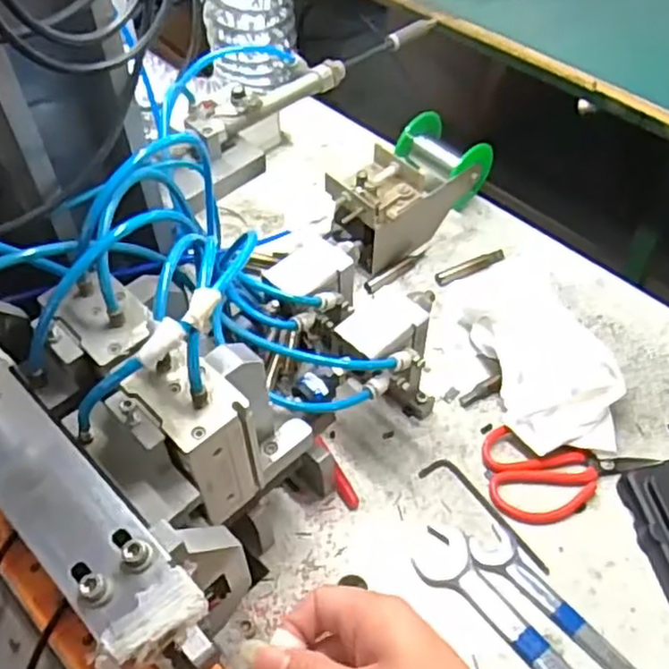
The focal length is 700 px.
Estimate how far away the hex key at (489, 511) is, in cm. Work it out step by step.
Endpoints: (418, 472), (548, 570)
True size ≈ 12.1 cm
Size in pixels = √((548 - 418)² + (570 - 472)²) = 163 px
Depth = focal length × true size / size in pixels = 700 × 12.1 / 163 = 52.0 cm
